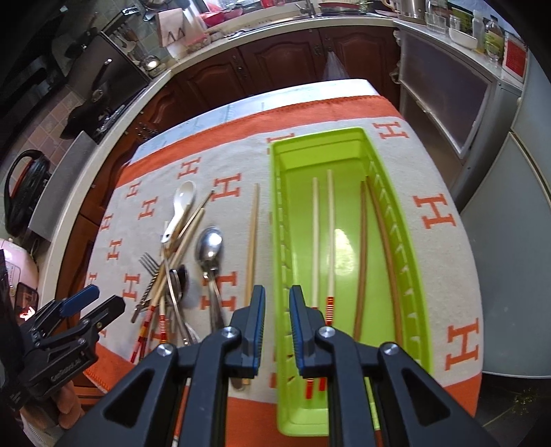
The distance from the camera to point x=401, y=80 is 635 mm.
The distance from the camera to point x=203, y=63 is 690 mm.
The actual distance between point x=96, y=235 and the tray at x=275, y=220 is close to 581 mm.
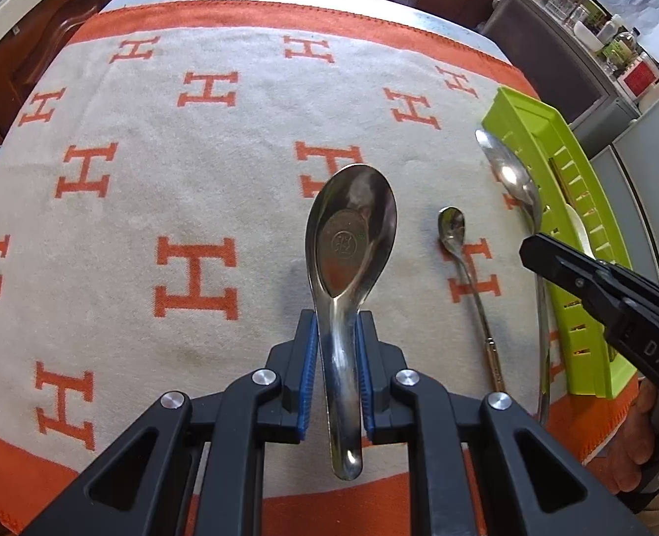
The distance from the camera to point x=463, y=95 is 269 mm.
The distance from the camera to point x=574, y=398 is 181 mm.
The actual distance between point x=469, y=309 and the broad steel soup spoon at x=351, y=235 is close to 110 mm.
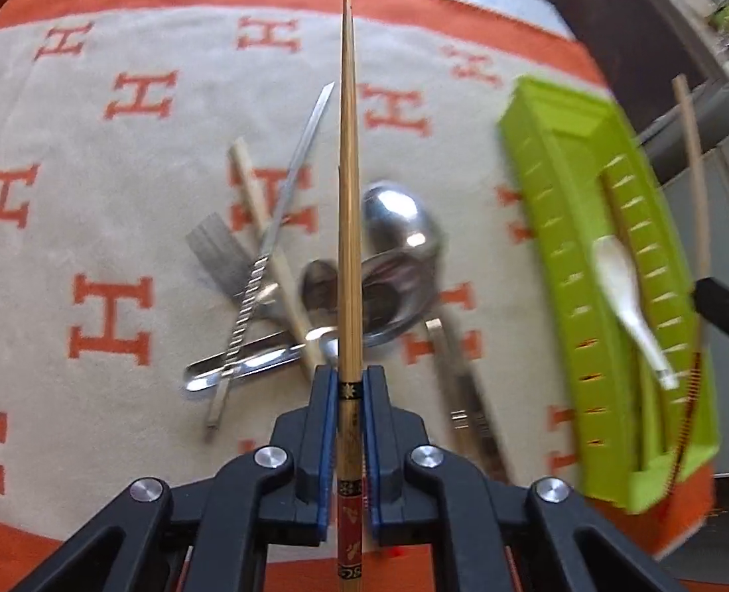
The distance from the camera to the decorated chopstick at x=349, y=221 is 131 mm.
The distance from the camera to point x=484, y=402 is 209 mm.
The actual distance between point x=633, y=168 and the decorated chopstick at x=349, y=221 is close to 281 mm.
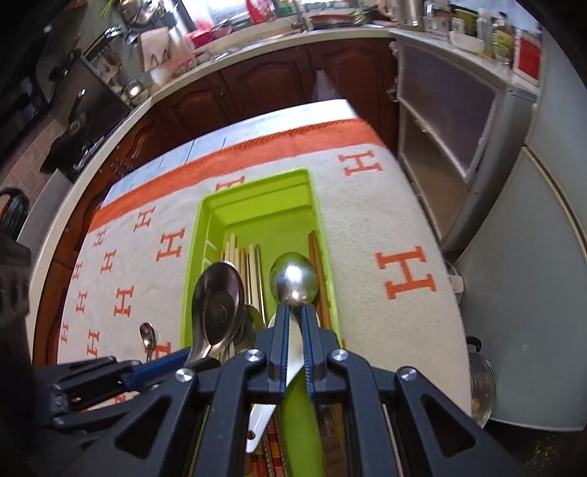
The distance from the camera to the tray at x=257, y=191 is 219 mm.
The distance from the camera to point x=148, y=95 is 760 mm.
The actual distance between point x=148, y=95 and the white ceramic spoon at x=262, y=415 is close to 1348 mm.
